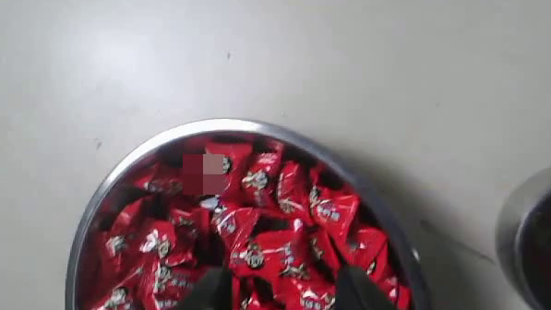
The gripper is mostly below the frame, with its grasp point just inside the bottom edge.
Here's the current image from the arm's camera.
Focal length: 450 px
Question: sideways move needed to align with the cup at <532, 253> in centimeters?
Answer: right 9

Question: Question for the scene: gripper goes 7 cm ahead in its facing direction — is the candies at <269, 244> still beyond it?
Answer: Yes

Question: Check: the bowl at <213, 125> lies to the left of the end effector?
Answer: Yes

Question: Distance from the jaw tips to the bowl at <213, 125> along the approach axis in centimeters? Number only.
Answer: 15

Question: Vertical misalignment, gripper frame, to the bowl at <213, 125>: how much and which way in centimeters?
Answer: up 1

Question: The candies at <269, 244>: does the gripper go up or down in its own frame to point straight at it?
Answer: down

